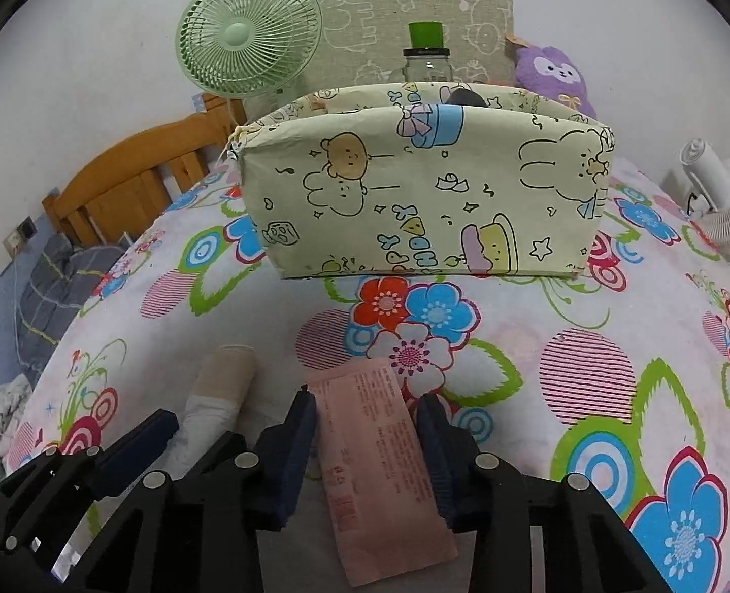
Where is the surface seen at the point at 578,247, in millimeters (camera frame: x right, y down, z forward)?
(121, -31, 147)

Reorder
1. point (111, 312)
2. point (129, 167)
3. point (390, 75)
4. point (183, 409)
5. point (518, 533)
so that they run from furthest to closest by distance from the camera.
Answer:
point (129, 167) → point (390, 75) → point (111, 312) → point (183, 409) → point (518, 533)

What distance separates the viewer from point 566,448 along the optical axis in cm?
9.8

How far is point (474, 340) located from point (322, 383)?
0.076m

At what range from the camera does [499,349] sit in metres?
0.140

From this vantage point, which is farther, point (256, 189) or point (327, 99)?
point (327, 99)

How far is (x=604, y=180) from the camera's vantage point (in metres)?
0.116

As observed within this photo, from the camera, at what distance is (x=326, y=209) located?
6.08 inches

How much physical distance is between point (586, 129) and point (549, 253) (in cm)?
7.6

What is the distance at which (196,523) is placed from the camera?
0.058 metres

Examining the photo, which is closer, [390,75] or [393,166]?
[393,166]

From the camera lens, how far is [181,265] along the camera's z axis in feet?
0.800

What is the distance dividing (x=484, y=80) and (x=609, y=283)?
0.524 metres

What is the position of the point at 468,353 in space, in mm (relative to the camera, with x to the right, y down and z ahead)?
(49, 27, 141)

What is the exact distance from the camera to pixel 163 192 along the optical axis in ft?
2.276

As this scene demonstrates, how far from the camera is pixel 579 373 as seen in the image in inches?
4.81

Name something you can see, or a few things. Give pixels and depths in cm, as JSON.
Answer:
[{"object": "cream cartoon-print box", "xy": [420, 189], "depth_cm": 14.3}, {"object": "flat pink printed packet", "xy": [385, 462], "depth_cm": 10.3}]

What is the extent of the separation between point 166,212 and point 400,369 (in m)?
0.397
